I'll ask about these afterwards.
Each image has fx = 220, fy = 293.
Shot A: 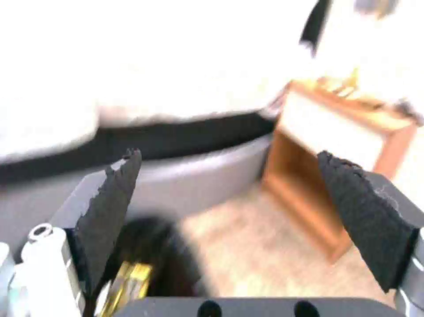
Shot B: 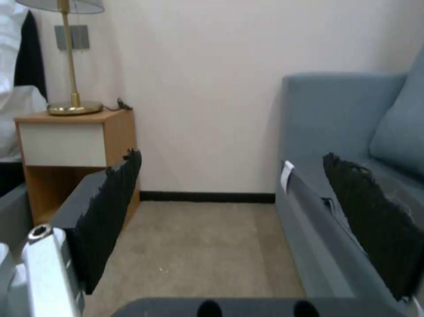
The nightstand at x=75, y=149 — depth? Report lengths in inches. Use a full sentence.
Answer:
From the lens, the nightstand at x=75, y=149 is about 36.5 in away.
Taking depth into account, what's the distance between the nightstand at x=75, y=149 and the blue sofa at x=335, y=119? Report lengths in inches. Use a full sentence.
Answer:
The straight-line distance between the nightstand at x=75, y=149 and the blue sofa at x=335, y=119 is 46.7 in.
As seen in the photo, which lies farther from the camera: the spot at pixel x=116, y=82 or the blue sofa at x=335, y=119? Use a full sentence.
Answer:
Between the spot at pixel x=116, y=82 and the blue sofa at x=335, y=119, the object deeper in the scene is the spot at pixel x=116, y=82.
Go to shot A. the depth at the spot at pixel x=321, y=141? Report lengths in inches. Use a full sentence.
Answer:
The spot at pixel x=321, y=141 appears at a camera distance of 31.6 in.
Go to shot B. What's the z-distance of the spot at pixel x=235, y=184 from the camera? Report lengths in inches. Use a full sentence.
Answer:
The distance between the camera and the spot at pixel x=235, y=184 comes out to 50.9 in.
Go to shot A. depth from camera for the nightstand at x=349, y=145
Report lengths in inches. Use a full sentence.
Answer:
The nightstand at x=349, y=145 sits 28.6 in from the camera.
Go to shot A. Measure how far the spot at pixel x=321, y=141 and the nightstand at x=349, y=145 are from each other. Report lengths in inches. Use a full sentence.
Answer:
The spot at pixel x=321, y=141 and the nightstand at x=349, y=145 are 3.8 in apart.
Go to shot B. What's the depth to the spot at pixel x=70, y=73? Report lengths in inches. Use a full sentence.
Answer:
The spot at pixel x=70, y=73 has a depth from the camera of 39.0 in.
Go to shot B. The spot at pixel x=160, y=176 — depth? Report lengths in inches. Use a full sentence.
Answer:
The distance between the lens and the spot at pixel x=160, y=176 is 51.1 in.
